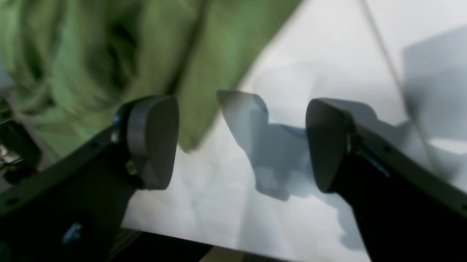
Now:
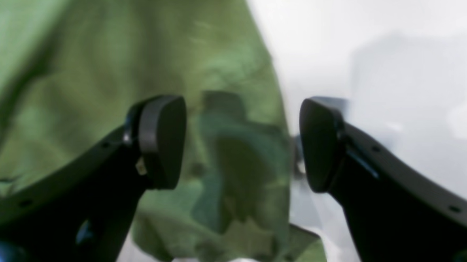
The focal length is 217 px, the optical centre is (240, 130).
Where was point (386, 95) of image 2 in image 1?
out of view
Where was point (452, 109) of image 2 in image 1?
out of view
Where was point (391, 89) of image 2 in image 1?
out of view
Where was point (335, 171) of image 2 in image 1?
on the gripper
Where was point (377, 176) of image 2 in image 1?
on the gripper
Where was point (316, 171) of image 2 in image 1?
on the gripper
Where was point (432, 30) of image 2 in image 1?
out of view
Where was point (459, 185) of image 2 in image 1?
out of view
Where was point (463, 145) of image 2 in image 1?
out of view
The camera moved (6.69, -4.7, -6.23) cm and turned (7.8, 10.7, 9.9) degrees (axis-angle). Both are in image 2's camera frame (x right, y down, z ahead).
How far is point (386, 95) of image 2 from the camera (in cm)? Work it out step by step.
Same point in image 1: out of view, so can't triangulate
Depth ≈ 10.2 cm
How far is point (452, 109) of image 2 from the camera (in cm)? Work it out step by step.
Same point in image 1: out of view, so can't triangulate
Depth ≈ 9.6 cm
